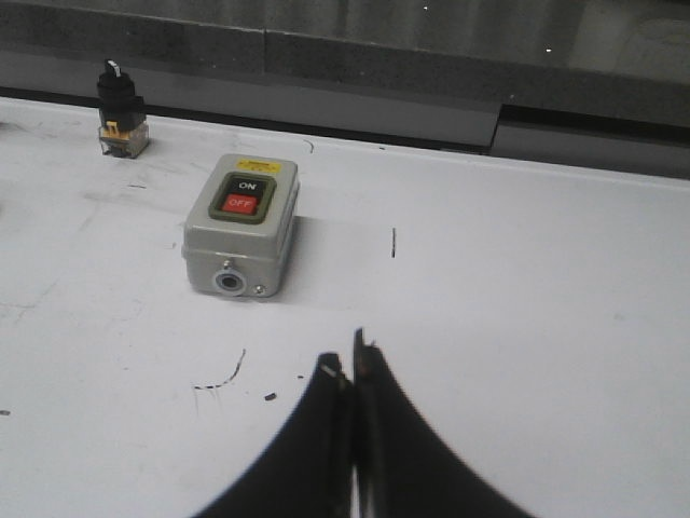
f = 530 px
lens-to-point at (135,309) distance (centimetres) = 31.8
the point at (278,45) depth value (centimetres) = 47.5
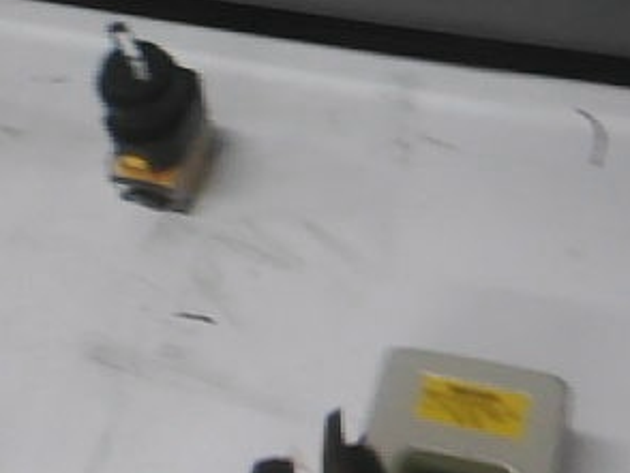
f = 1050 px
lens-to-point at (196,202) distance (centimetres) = 40.1
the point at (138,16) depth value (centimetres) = 45.7
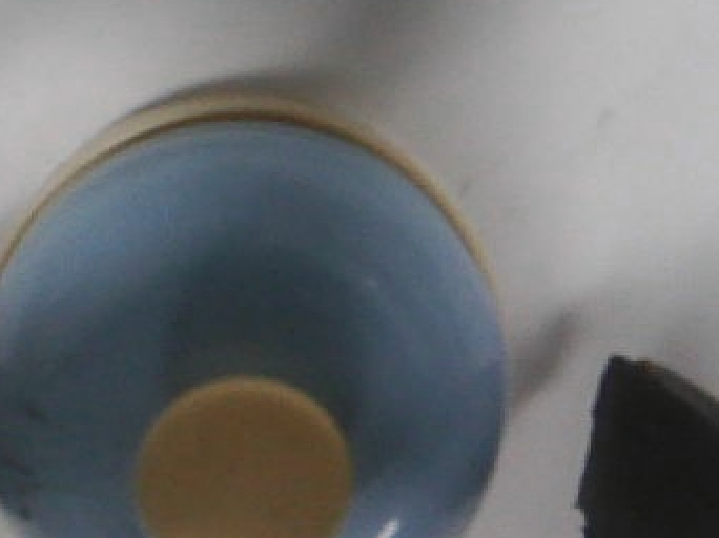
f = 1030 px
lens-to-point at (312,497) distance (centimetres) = 9.5
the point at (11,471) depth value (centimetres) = 10.3
